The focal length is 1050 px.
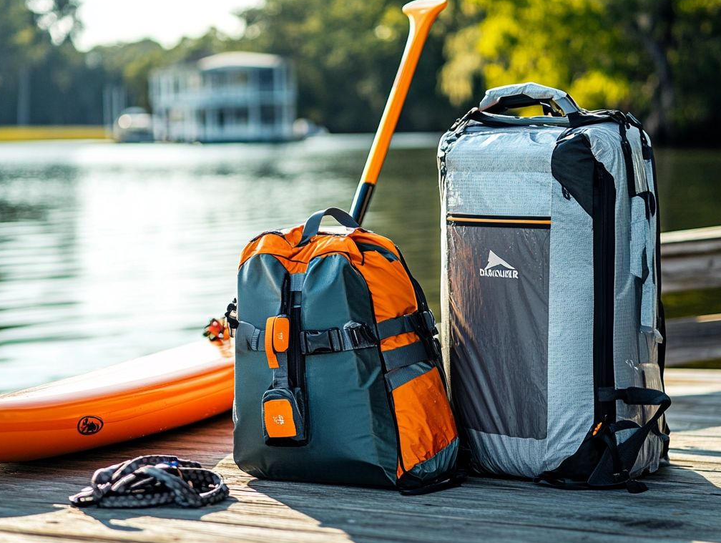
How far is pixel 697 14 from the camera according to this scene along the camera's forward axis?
31.8 metres

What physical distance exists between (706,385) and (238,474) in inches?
82.5

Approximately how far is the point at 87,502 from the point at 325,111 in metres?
76.4

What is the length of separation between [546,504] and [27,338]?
6.15 meters

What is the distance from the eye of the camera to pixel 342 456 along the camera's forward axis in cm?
256

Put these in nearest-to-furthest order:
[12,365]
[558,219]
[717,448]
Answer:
[558,219] < [717,448] < [12,365]

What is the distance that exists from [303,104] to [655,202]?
76342mm

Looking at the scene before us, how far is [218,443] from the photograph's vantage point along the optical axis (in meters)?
3.19

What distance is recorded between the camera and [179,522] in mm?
2362

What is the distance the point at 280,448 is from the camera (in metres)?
2.62

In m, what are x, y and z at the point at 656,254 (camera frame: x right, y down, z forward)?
(0.74, -0.04, 2.65)

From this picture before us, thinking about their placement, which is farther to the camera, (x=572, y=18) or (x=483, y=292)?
(x=572, y=18)

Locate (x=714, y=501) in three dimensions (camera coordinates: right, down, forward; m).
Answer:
(0.84, 0.54, 2.50)

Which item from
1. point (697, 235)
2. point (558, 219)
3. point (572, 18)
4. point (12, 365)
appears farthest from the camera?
point (572, 18)

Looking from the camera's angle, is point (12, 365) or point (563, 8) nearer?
point (12, 365)

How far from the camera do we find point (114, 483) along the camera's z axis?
2.51 meters

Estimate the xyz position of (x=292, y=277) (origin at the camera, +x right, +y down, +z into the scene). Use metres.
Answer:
(-0.17, 0.01, 2.60)

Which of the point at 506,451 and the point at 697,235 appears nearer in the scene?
the point at 506,451

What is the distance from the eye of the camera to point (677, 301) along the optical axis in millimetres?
10070

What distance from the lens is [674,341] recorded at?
4.36 m

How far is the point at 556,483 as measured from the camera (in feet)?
8.53

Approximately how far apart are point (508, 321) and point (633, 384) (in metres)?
0.34

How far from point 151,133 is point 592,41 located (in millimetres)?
51999
